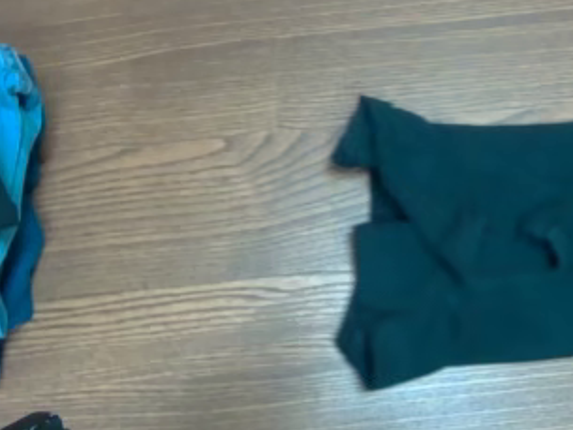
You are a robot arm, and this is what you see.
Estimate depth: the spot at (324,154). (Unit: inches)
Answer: About 20.4 inches.
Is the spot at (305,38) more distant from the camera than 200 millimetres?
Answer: Yes.
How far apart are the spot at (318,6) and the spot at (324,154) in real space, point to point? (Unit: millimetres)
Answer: About 142 millimetres.
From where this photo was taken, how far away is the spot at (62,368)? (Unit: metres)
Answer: About 0.492 metres.
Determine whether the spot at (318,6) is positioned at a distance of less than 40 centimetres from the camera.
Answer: No.
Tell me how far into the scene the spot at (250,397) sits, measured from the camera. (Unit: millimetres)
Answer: About 473 millimetres.
